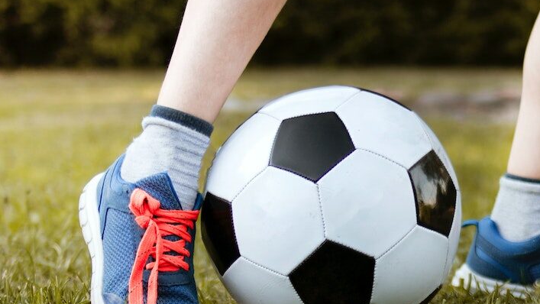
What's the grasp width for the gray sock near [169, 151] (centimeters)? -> 6 centimetres.
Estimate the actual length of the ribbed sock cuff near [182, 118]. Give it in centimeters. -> 5 centimetres.
